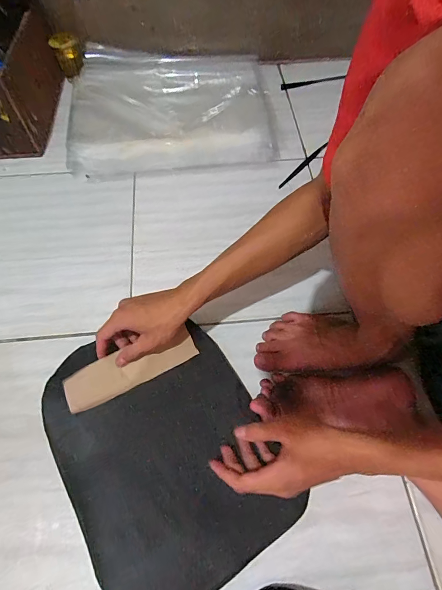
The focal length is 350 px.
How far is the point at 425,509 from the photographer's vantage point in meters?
0.48

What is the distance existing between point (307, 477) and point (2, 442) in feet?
1.42

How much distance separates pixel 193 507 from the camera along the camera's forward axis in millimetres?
437

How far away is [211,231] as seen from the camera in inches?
27.54

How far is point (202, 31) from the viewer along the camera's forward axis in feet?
2.73

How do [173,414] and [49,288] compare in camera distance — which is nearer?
[173,414]

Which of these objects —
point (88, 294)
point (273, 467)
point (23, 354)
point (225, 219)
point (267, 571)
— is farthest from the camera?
point (225, 219)

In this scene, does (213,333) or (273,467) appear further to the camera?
(213,333)

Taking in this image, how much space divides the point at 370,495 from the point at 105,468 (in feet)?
1.19

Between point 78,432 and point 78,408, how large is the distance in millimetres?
33

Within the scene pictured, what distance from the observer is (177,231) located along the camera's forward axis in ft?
2.29

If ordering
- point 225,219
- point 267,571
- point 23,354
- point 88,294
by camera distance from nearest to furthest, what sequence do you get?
point 267,571 → point 23,354 → point 88,294 → point 225,219

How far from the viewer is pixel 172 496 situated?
44.2cm

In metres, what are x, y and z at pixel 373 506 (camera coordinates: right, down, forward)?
(0.210, 0.292, 0.480)

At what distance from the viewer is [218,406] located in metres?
0.49

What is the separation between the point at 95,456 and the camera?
0.46 meters

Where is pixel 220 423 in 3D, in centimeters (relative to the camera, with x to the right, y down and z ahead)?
(-0.1, 17.7, 48.0)

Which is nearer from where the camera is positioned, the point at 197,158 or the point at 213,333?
the point at 213,333

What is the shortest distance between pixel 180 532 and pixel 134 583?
0.07 metres

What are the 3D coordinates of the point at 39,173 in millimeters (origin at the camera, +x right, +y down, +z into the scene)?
(-393, -265, 756)

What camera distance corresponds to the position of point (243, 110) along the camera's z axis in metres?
0.78

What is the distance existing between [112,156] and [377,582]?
2.797 feet

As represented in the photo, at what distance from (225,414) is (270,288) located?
0.804 feet
